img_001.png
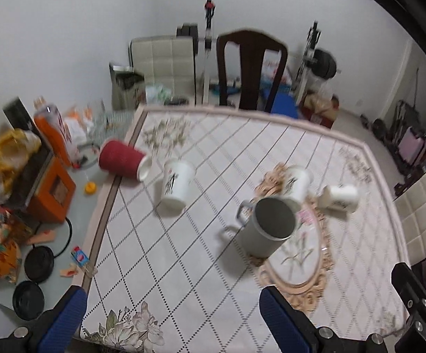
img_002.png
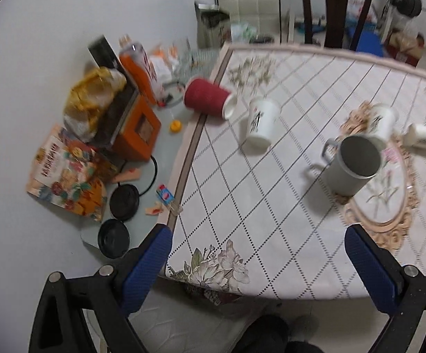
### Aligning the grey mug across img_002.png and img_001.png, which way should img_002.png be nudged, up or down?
down

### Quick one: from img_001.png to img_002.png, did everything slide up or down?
up

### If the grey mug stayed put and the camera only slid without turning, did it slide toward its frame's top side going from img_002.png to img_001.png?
yes

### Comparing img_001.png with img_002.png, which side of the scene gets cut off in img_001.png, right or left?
left

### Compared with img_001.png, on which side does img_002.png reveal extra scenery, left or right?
left

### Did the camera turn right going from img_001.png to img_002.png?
no

